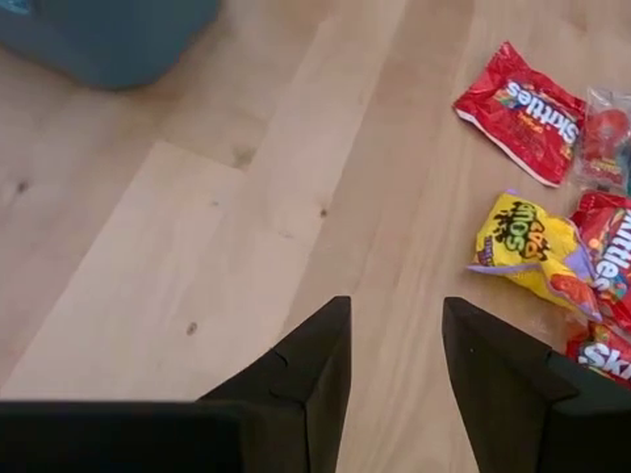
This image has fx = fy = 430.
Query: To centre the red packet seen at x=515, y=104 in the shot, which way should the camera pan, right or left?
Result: right
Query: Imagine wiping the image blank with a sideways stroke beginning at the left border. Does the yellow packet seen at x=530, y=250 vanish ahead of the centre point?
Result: no
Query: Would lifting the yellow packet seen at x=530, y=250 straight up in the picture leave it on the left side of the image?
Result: no
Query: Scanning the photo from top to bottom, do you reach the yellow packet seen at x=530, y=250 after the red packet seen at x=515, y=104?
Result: yes
